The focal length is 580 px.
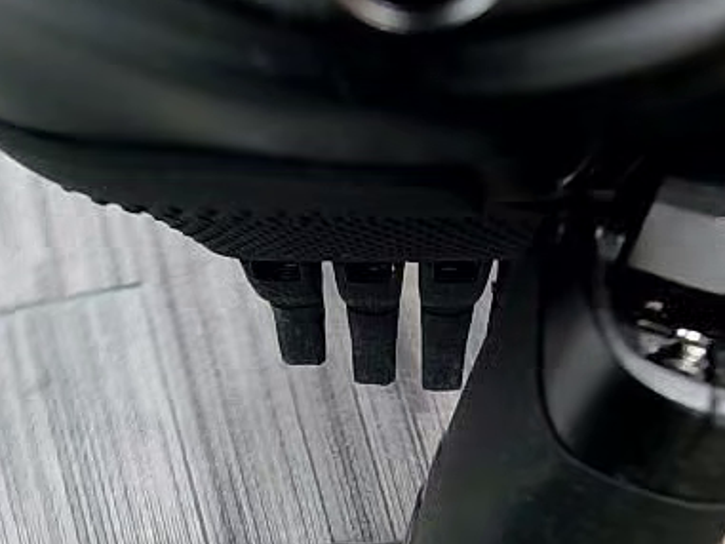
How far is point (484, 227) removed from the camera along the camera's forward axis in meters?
0.065

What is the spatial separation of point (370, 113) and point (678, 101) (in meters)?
0.024

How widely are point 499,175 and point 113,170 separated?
38mm

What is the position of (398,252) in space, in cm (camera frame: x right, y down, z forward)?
(0.5, -0.3, 8.2)

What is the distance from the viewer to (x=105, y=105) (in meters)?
0.054

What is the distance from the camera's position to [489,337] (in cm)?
6.7

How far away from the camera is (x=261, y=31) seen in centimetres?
4.6

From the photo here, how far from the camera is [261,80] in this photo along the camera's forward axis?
0.049 m

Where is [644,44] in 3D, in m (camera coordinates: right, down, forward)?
(0.020, -0.016, 0.041)

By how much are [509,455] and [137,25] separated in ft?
0.165

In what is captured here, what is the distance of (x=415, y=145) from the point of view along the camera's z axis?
2.02 inches

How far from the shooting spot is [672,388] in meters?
0.044

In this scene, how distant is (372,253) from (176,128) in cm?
3.6

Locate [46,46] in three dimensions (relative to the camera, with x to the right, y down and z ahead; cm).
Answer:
(-2.4, -1.7, 5.0)

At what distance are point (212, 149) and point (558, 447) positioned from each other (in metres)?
0.043

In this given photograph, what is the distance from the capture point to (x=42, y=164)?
0.061 m

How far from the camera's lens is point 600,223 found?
0.052m
